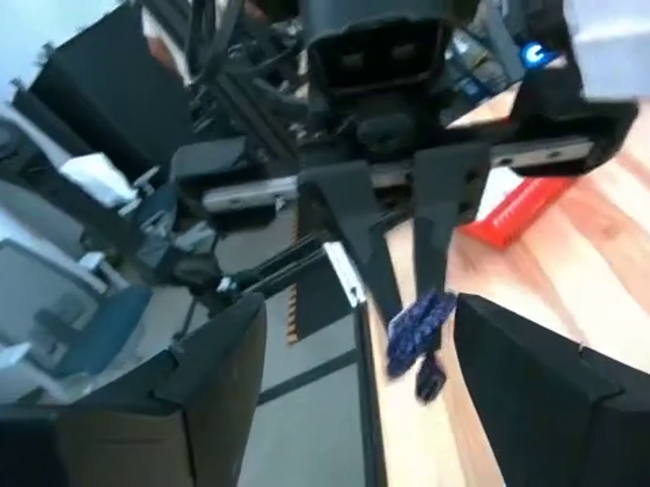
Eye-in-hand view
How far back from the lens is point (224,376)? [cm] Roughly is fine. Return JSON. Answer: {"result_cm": 7}
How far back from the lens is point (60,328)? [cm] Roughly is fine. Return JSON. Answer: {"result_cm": 221}
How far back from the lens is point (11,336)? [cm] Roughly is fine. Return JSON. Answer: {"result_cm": 205}
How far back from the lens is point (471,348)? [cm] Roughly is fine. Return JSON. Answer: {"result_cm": 10}
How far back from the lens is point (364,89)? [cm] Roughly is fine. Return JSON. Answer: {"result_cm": 17}
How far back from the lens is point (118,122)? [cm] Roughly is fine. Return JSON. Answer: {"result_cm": 329}
